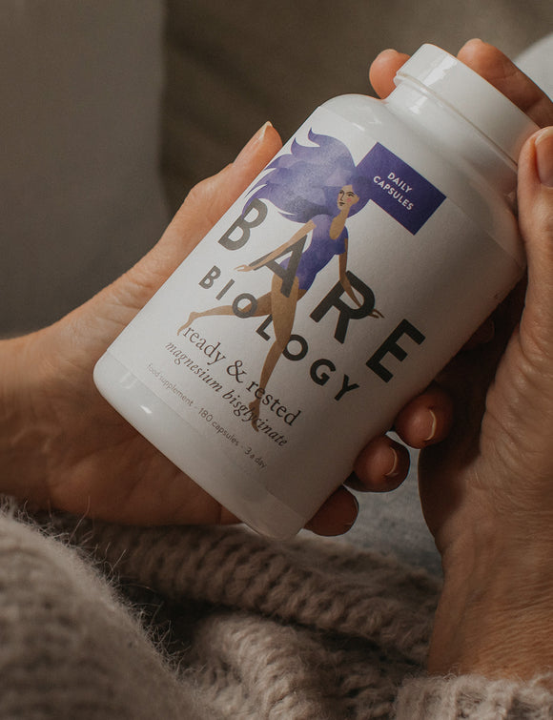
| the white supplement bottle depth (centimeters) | 32.4 |
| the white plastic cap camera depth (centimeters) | 32.1 |
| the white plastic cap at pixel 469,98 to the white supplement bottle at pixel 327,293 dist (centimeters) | 7.2 |
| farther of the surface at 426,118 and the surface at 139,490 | surface at 139,490 |
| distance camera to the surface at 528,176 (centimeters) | 32.5 |
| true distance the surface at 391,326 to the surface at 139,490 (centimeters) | 15.2 |
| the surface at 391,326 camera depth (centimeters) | 32.6 |
